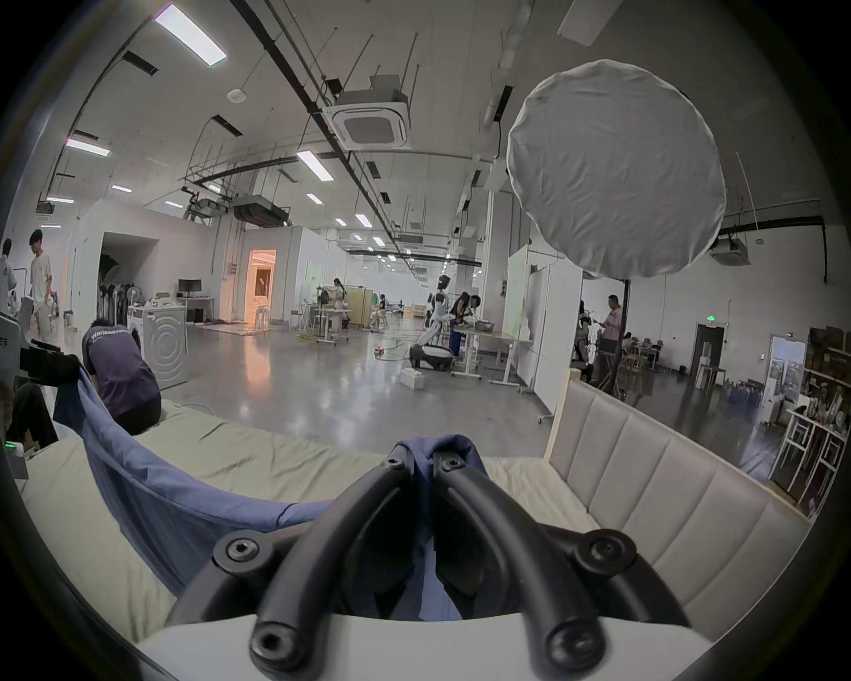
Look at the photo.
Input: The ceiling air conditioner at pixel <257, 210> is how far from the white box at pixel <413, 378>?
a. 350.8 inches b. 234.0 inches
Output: b.
